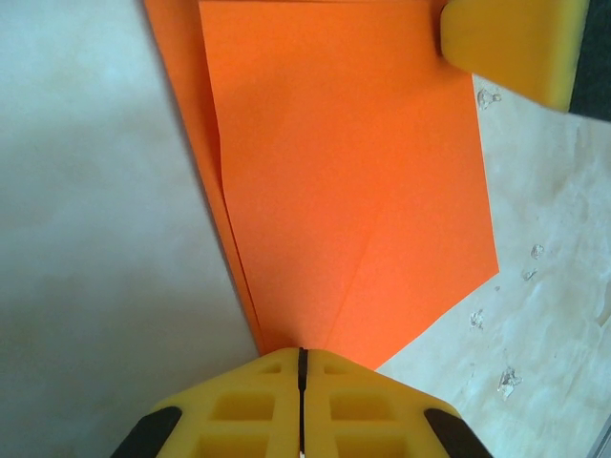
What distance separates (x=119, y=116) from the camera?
0.068 m

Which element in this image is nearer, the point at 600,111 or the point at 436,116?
the point at 600,111

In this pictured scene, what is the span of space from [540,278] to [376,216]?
104 millimetres

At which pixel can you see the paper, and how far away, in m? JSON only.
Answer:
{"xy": [353, 172], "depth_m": 0.098}

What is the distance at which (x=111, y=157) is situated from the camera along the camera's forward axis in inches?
2.68

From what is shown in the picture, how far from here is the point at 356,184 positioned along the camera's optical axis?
9.9cm

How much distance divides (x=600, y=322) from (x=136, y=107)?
249 millimetres

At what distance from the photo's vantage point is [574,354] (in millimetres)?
189

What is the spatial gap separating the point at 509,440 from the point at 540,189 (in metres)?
0.109

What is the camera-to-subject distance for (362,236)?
102 mm

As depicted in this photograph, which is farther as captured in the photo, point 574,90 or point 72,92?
point 574,90

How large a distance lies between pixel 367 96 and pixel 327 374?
0.069 m

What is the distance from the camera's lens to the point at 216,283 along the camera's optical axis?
82 millimetres

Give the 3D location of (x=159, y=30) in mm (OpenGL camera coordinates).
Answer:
(-26, 38, -70)

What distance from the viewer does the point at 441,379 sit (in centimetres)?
13.0

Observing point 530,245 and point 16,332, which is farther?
point 530,245

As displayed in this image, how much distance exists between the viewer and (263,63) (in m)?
0.081

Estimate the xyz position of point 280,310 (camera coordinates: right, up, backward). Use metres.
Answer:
(-0.005, -0.019, -0.090)
